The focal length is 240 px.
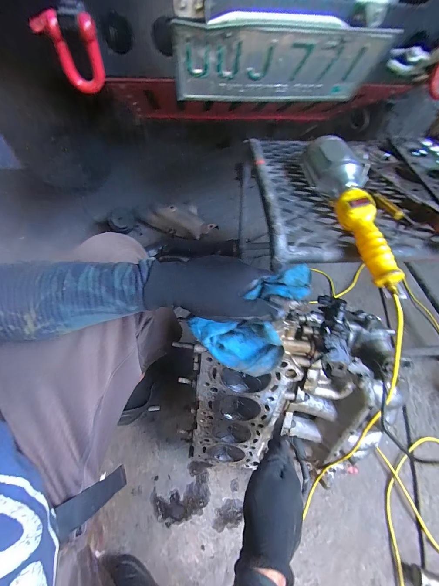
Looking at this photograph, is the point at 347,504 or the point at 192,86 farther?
the point at 347,504

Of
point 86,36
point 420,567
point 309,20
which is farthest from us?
point 420,567

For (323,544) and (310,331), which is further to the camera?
(323,544)

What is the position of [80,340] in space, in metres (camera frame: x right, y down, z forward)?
(-0.188, 0.064, 0.328)

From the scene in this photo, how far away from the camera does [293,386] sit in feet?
1.313

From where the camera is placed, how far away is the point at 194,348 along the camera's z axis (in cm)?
35.6

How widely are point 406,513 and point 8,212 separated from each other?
228.6 cm

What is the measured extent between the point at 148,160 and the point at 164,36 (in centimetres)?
110.0

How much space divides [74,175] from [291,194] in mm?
1345

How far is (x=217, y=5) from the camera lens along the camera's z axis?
38.9 cm

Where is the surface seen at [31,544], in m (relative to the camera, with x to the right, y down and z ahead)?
(-0.172, 0.229, 0.222)

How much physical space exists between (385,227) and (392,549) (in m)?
0.673

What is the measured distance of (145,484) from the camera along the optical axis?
584mm

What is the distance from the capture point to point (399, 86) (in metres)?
0.518

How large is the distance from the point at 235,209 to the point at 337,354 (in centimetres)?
97.6

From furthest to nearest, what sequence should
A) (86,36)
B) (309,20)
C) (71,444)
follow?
(86,36) → (309,20) → (71,444)

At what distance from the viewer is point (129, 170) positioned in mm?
1416

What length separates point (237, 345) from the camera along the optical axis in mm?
333

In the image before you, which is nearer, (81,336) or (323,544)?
(81,336)

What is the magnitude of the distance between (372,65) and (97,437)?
0.805 metres

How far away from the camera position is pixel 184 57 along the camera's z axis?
449 millimetres

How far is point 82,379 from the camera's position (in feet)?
1.093

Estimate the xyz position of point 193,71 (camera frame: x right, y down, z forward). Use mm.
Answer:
(-51, -425, 467)
